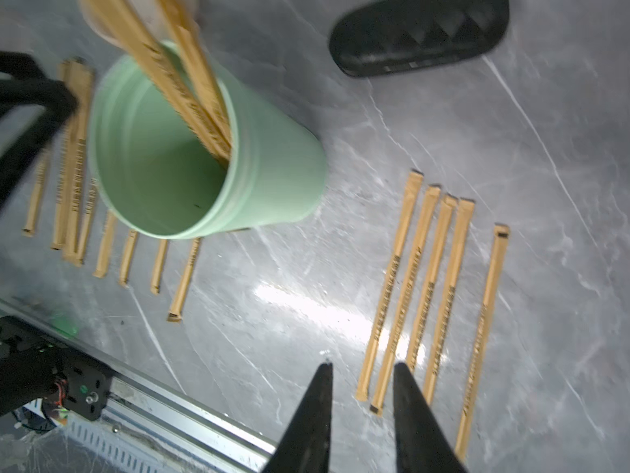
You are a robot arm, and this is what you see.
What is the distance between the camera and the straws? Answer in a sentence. The distance from the camera to the straws is 28.1 cm.
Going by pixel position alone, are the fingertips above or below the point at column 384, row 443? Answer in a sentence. The fingertips appear above the point at column 384, row 443 in the image.
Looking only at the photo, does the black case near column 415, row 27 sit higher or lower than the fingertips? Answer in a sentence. The black case near column 415, row 27 is higher in the photo.
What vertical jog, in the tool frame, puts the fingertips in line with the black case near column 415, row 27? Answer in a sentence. The up/down offset of the black case near column 415, row 27 from the tool axis, in the gripper frame, is 12.4 cm up.
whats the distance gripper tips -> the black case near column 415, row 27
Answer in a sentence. The Euclidean distance from the gripper fingertips to the black case is 26.2 cm.
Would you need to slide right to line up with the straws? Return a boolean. true
